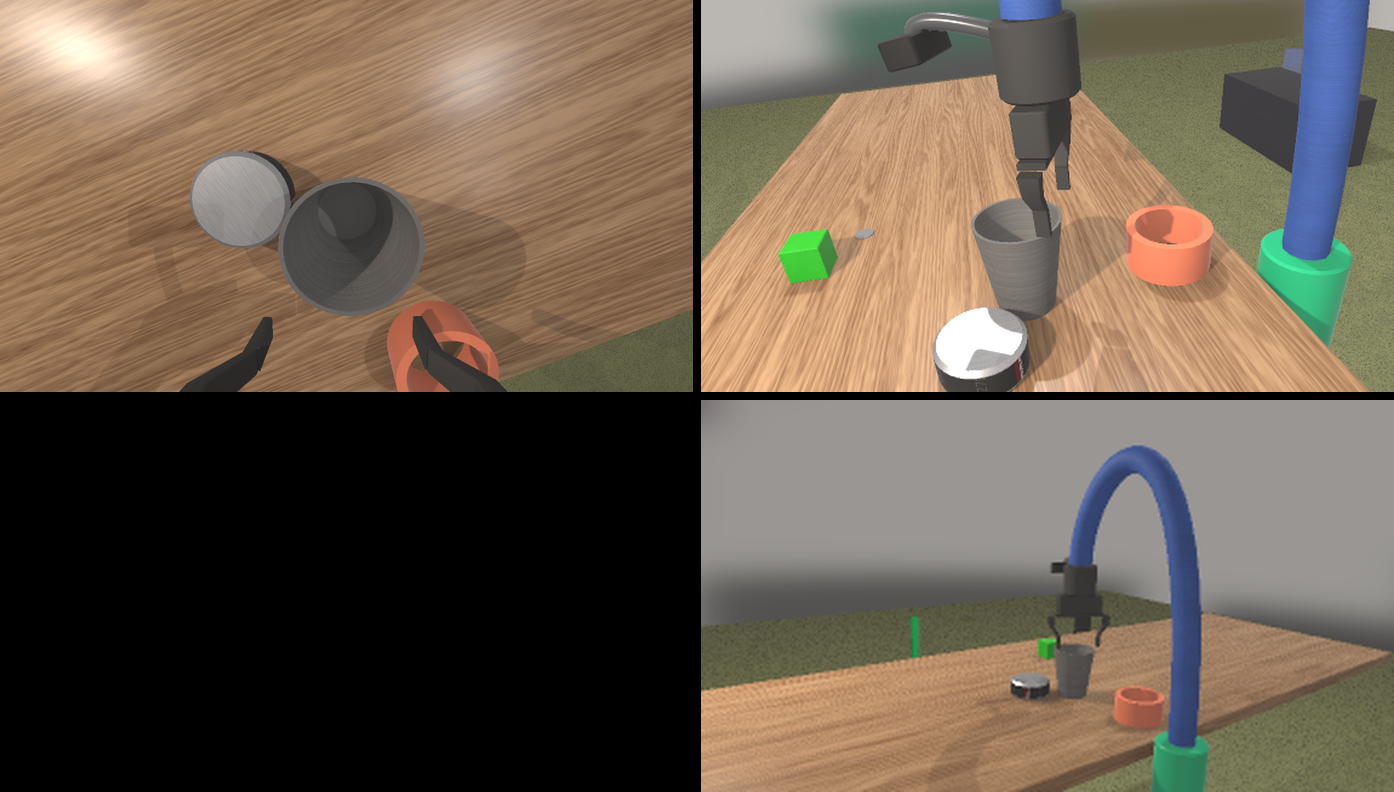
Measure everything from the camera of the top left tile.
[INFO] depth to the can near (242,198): 0.225 metres
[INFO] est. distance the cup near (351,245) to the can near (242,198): 0.106 metres
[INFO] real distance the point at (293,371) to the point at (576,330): 0.316 metres
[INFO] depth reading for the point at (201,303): 0.280 metres
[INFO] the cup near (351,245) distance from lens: 0.252 metres
